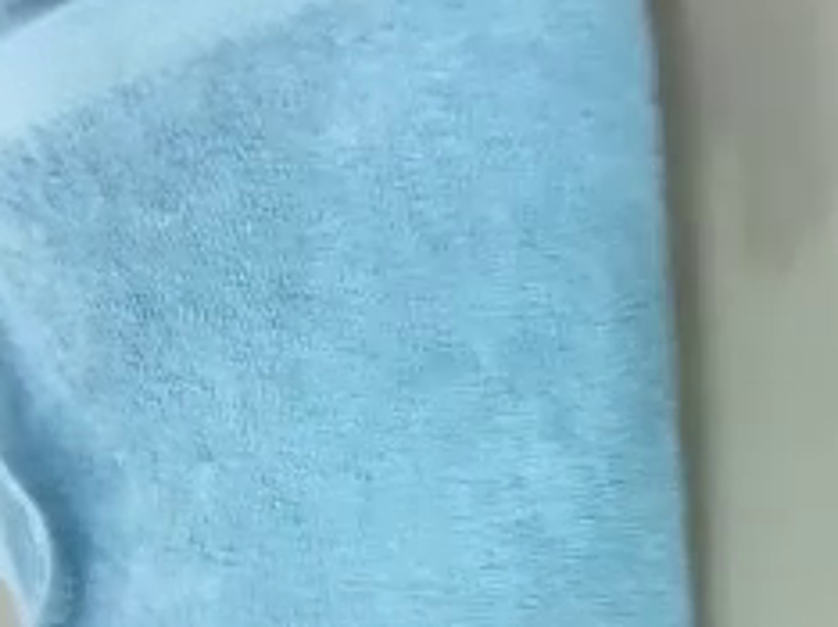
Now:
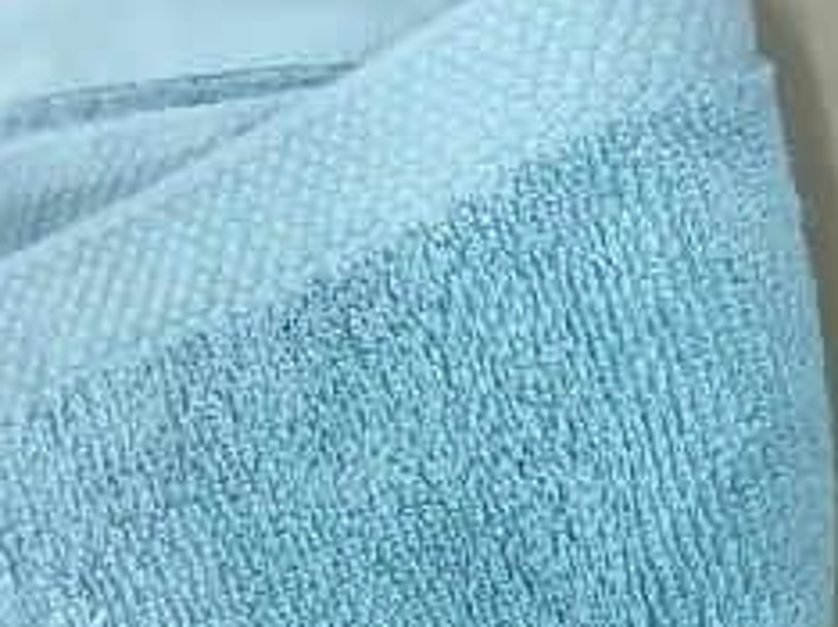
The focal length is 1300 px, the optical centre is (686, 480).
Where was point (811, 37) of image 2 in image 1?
out of view
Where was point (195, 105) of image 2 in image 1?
out of view
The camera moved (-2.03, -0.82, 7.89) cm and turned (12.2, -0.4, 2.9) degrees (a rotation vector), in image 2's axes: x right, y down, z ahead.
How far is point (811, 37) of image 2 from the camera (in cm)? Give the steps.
Match in image 1: out of view, so can't triangulate
Depth by eye ≈ 15.1 cm
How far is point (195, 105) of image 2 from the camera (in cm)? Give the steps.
Match in image 1: out of view, so can't triangulate
Depth by eye ≈ 16.7 cm
